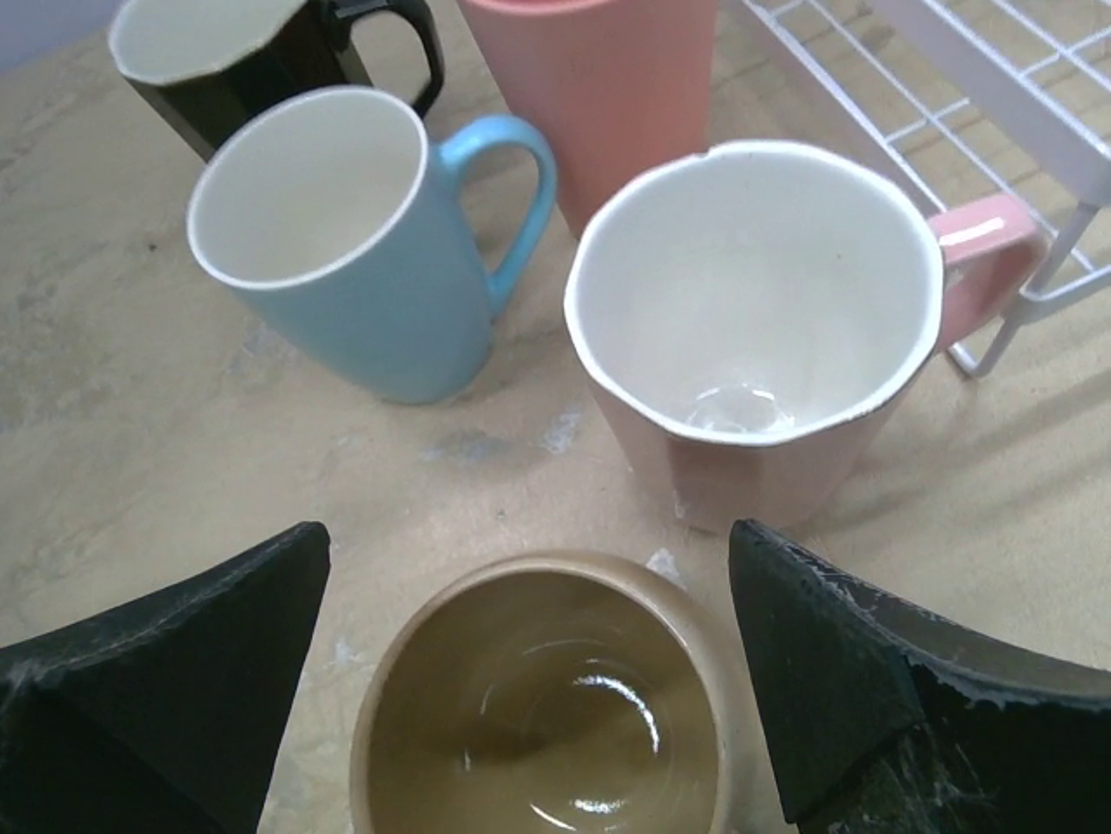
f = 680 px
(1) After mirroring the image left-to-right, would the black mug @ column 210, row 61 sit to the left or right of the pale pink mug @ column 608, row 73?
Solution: right
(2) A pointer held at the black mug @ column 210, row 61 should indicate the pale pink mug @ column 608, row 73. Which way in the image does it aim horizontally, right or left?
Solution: right
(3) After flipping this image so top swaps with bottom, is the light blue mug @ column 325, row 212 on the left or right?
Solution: left
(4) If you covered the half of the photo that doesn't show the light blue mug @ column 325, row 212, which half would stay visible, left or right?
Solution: left
